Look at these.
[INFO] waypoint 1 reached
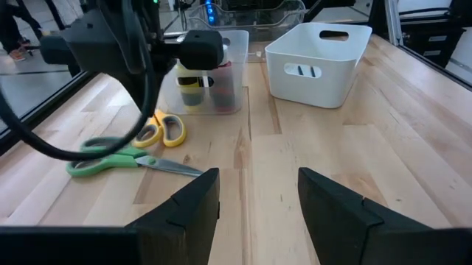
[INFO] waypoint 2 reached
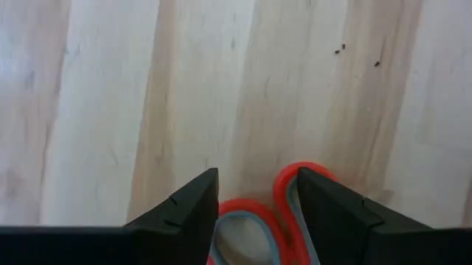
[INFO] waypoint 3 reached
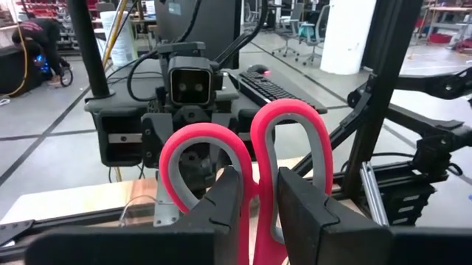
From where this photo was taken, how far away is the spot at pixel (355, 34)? Maybe 389.0 centimetres.
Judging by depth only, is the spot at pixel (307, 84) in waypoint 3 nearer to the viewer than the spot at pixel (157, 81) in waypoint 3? Nope
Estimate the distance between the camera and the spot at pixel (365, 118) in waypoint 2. The camera is 11.5 centimetres from the spot at pixel (365, 118) in waypoint 2.
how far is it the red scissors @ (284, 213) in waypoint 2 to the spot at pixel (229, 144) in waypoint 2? Around 4.2 centimetres, point to point.
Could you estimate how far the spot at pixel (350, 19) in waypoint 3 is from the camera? Around 379.6 centimetres.
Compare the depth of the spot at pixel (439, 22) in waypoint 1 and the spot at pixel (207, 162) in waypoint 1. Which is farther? It's the spot at pixel (439, 22) in waypoint 1.
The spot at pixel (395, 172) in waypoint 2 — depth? 11.6 centimetres, roughly.
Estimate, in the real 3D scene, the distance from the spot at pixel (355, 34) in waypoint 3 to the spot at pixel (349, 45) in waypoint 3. Around 18.5 centimetres, point to point.
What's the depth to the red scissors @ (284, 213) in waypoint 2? 11.3 centimetres.
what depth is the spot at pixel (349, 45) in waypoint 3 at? The camera is 399.4 centimetres from the spot at pixel (349, 45) in waypoint 3.
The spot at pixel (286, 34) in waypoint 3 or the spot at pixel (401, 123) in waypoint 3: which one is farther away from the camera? Farther: the spot at pixel (286, 34) in waypoint 3
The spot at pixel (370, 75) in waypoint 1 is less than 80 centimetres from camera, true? Yep
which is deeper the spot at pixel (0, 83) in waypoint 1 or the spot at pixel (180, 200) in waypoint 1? The farther one is the spot at pixel (0, 83) in waypoint 1.
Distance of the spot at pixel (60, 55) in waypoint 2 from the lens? Around 11.7 centimetres.
